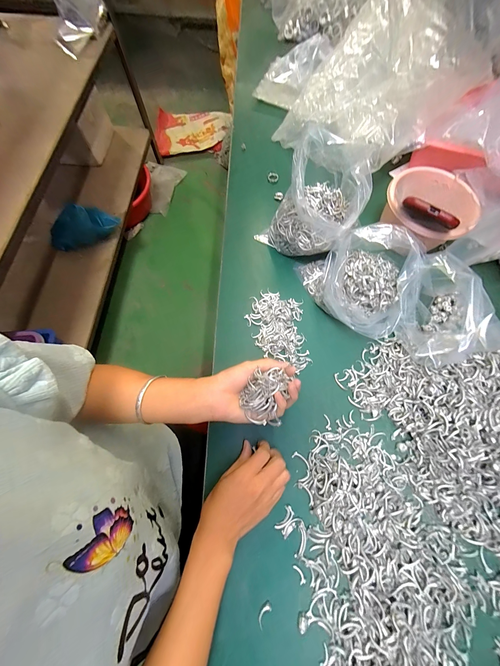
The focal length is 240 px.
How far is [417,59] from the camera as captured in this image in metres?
0.48

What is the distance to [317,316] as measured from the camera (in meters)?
0.42

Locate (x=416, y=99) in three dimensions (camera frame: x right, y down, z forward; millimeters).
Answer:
(296, -417, 430)

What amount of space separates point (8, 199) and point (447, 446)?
108.7 cm

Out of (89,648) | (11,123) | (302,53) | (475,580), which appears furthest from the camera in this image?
(11,123)

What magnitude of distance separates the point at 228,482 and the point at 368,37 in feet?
2.72

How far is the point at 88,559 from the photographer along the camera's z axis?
6.92 inches

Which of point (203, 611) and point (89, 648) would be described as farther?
point (203, 611)

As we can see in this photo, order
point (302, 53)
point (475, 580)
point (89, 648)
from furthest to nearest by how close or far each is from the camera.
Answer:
point (302, 53), point (475, 580), point (89, 648)

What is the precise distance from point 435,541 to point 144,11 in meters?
3.04

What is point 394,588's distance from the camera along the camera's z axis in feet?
0.95

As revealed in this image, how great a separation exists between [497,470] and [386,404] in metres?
0.14

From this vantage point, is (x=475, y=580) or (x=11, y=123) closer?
(x=475, y=580)

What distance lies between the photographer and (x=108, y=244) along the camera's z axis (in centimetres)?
104.5

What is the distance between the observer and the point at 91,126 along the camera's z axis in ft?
3.57

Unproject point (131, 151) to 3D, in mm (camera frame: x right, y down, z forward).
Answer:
(-598, -917, 1220)

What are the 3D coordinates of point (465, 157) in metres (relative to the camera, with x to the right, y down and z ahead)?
(0.396, -0.324, 0.444)

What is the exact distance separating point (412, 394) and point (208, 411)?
11.56 inches

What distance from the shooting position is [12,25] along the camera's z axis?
34.02 inches

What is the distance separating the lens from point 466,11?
1.879 ft

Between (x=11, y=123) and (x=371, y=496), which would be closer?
(x=371, y=496)

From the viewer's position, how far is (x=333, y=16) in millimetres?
618

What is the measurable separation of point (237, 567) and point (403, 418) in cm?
29.6
